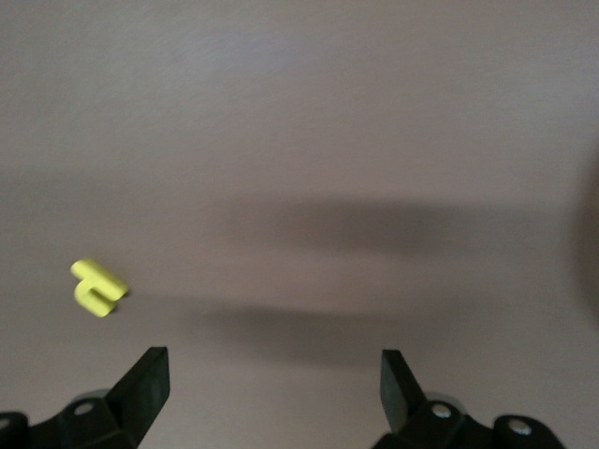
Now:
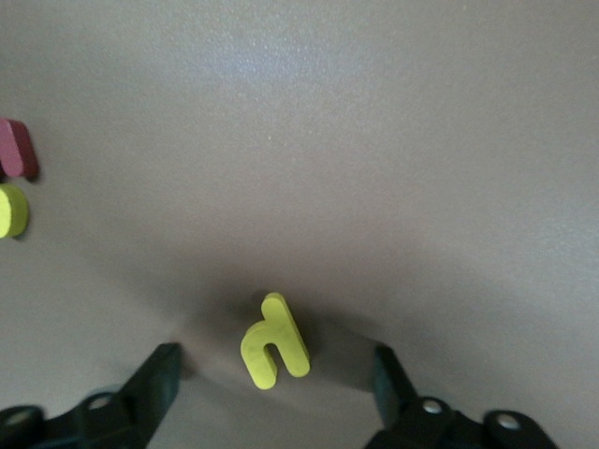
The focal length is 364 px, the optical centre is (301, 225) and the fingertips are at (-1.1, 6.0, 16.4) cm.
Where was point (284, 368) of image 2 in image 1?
[107, 296]
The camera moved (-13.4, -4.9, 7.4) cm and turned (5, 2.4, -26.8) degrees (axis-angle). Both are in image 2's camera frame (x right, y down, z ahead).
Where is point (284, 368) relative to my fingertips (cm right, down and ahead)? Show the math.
Same point in image 1: (107, 296)
Lens distortion: small
With the camera's turn undone = (107, 296) rotated by (-5, -2.4, 26.8) degrees = (66, 228)
Disparity in x = 66 - 284 = -218 px
Pixels from centre = 66 - 301 = -235 px
Depth = (focal length * move right - pixels from centre * move ahead) / disparity = (364 * (-13.4) - (-235) * 7.4) / (-218) = (-4877.6 - (-1739)) / (-218) = -3138.6 / (-218) = 14.4 cm
Right of the camera = (x - centre x) * depth / focal length = (284 - 301) * 14.4 / 364 = -0.7 cm
Down from the camera = (y - centre y) * depth / focal length = (368 - 225) * 14.4 / 364 = 5.7 cm
Offset = (right, down, depth) - fingertips = (-0.7, 5.7, 14.4) - (-1.1, 6.0, 16.4) = (0.4, -0.3, -2.0) cm
Between the fingers? yes
